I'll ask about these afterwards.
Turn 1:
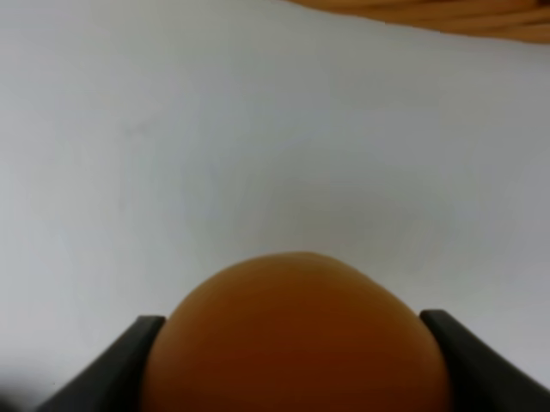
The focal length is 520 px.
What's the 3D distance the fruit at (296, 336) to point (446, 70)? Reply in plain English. Estimated: 11.9 centimeters.
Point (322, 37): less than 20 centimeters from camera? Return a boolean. true
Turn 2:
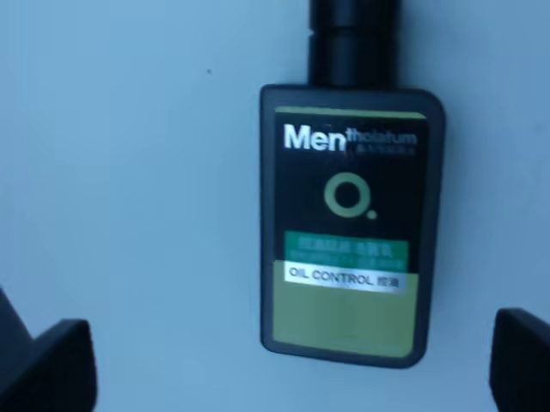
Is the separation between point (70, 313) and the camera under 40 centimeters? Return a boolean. true
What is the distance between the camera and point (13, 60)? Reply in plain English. Depth: 22.6 centimeters.
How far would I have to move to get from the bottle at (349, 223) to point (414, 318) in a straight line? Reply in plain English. Just about 4.1 centimeters.
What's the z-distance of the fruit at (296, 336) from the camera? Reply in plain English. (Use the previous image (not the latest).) 9.0 centimeters from the camera.
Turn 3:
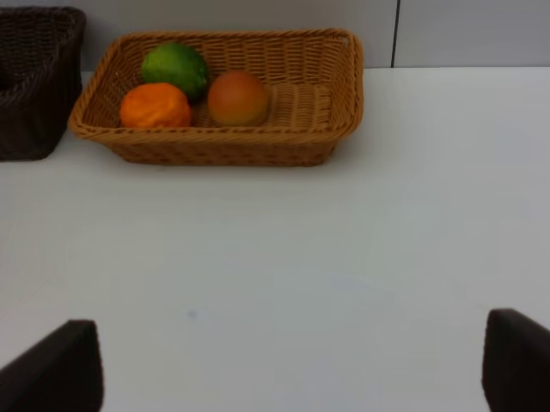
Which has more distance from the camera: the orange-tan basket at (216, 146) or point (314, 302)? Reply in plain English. I'd go with the orange-tan basket at (216, 146).
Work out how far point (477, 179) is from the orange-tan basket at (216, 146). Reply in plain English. Roughly 26.1 centimeters.
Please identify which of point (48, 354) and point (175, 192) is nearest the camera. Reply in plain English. Point (48, 354), by the look of it.
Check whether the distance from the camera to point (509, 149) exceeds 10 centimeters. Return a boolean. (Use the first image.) true
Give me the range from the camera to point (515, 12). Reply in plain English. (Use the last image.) 59.0 centimeters from the camera.
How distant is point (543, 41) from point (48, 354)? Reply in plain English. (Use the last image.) About 66.6 centimeters, straight-line.
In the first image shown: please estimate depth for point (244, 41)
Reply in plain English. Its depth is about 16.8 centimeters.
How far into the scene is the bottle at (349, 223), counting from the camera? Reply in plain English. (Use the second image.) Close to 17.6 centimeters.
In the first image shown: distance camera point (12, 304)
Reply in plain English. Looks like 17.3 centimeters.
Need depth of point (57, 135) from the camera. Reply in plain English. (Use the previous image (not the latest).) Somewhere near 23.2 centimeters.
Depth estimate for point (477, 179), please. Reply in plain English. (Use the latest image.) Roughly 51.5 centimeters.
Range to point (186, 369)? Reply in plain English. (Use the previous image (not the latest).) Point (186, 369) sits about 25.6 centimeters away.
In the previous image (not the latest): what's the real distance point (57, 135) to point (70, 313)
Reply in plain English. Around 9.0 centimeters.
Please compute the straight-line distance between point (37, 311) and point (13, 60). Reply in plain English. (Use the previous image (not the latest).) ~12.2 centimeters
